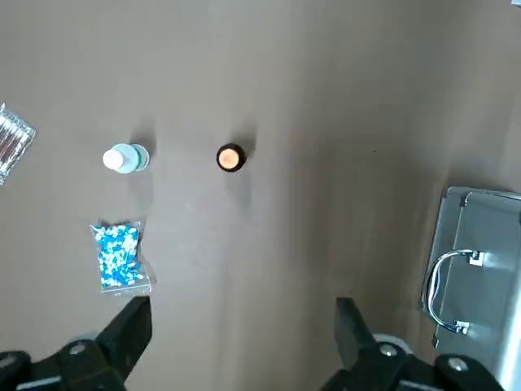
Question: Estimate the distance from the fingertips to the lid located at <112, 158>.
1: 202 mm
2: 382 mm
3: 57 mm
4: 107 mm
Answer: 2

